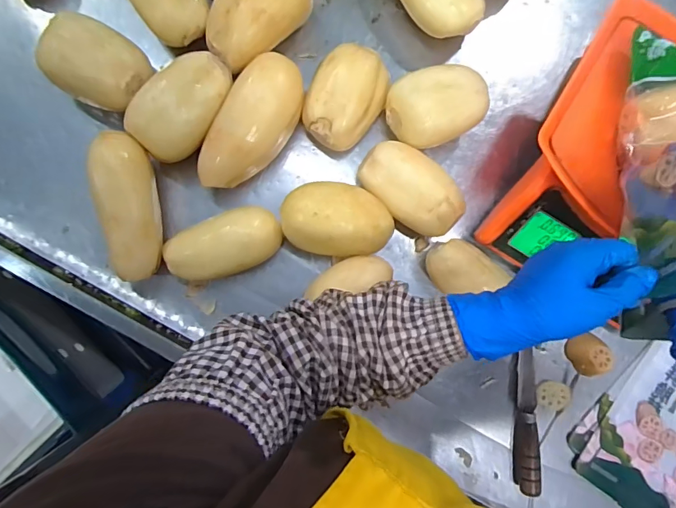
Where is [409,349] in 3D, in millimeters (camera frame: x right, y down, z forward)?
(58, 77, 346)

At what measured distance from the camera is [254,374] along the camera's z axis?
0.293 m

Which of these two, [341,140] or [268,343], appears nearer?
[268,343]

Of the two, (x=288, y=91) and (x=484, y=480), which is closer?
(x=288, y=91)

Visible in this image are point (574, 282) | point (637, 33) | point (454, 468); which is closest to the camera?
point (574, 282)

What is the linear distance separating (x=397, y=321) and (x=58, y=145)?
0.482 metres

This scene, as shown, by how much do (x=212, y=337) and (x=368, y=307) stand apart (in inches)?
4.95

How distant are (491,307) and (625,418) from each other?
0.352 meters

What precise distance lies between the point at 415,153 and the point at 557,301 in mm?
228

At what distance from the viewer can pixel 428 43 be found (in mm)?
548

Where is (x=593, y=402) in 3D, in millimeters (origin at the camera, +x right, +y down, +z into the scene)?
(323, 187, 541)

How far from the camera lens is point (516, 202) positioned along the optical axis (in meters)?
0.477

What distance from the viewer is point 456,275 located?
1.565ft

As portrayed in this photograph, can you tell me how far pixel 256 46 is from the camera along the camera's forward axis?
488 mm

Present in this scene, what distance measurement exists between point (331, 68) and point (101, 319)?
1.261 feet

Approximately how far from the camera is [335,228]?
460mm

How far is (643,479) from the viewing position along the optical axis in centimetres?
53.3

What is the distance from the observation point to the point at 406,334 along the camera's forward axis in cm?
33.8

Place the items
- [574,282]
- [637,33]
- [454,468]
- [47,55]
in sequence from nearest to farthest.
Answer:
[574,282] → [637,33] → [47,55] → [454,468]

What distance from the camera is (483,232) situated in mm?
512

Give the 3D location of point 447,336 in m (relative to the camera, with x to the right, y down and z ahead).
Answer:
(0.087, 0.065, 0.340)

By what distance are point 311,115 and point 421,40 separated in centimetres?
18.5

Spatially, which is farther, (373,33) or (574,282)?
(373,33)
